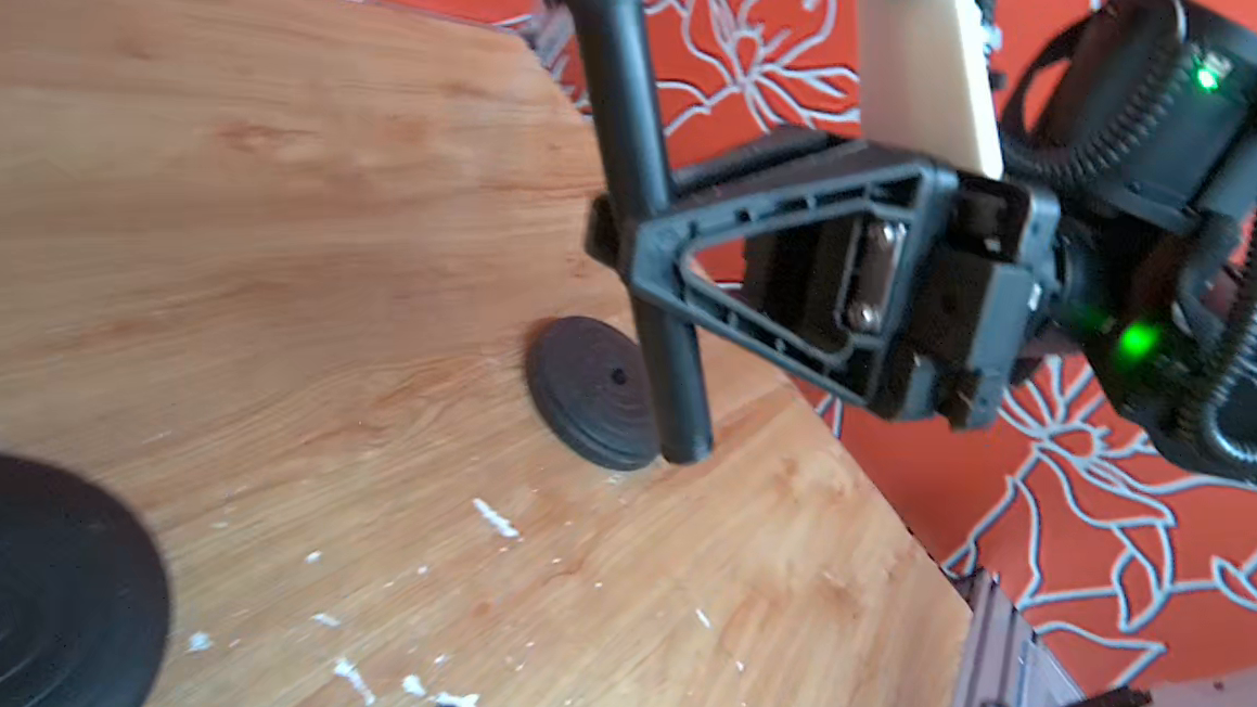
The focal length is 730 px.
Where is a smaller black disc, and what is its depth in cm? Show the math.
Location: (593, 397)
Edge pixels: (572, 314), (603, 467)
Size in the image = √((603 − 572)² + (467 − 314)²) = 156 px
Real size ≈ 10.5 cm
Depth = focal length × real size / size in the image = 730 × 10.5 / 156 = 49.1 cm
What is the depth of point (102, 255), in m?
0.328
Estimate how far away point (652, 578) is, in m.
0.432
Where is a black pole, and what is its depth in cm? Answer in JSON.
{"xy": [624, 68], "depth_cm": 17.2}
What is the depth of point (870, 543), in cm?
62.6
